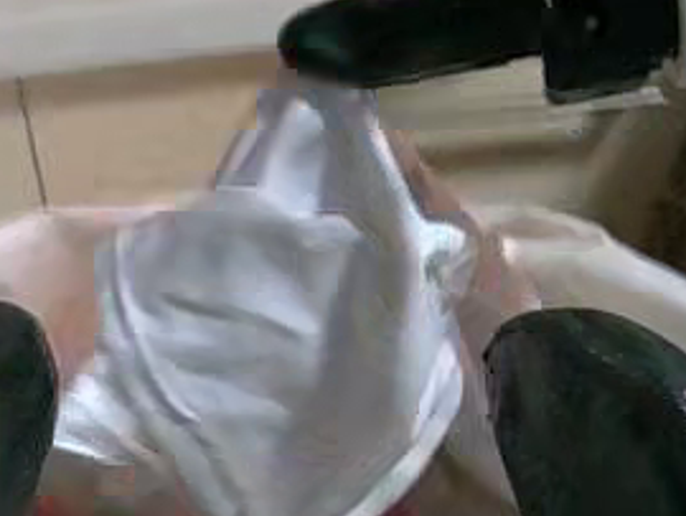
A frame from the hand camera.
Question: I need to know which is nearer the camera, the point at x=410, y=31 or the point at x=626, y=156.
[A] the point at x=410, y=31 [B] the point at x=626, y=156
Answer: A

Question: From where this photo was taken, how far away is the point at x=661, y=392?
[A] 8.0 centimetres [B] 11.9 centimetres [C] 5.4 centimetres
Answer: A

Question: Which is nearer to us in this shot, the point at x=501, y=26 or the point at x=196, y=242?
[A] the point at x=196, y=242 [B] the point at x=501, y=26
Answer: B

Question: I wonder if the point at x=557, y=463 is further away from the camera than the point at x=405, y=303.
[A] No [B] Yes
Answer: A

